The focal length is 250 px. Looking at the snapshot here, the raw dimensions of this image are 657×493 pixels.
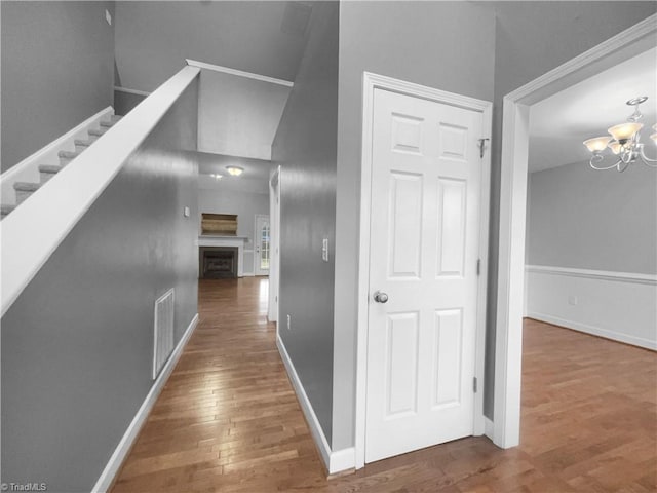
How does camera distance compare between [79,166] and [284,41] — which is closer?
[79,166]

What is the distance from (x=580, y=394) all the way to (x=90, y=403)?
340 cm

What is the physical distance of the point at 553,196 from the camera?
4.22 metres

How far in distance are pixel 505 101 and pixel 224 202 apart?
830 cm

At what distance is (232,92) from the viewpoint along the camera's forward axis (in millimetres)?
3348

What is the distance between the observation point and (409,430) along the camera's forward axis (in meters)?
1.49

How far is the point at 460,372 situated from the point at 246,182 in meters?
7.11

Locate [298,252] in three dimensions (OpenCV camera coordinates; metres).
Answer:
(-0.26, 0.05, 2.16)

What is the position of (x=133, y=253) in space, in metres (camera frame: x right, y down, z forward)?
(-1.19, 0.04, 1.55)

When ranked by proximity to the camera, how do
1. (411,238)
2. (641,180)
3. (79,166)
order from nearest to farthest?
1. (79,166)
2. (411,238)
3. (641,180)

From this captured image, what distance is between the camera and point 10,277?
26.0 inches

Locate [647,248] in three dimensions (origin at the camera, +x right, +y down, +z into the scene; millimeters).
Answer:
(4068, 20, 3223)

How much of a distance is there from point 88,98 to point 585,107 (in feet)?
17.2

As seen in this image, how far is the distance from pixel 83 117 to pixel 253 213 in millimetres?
5953

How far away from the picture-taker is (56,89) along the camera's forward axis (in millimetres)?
2369

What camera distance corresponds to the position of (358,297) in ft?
4.39

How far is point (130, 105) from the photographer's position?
3.86m

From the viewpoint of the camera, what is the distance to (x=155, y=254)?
1.93m

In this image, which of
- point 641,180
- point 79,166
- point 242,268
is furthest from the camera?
point 242,268

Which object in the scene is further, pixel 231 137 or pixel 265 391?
pixel 231 137

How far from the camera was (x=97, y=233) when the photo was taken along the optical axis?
1150 millimetres

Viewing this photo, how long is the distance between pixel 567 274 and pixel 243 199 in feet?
27.5

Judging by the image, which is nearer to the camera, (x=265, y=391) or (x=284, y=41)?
(x=265, y=391)
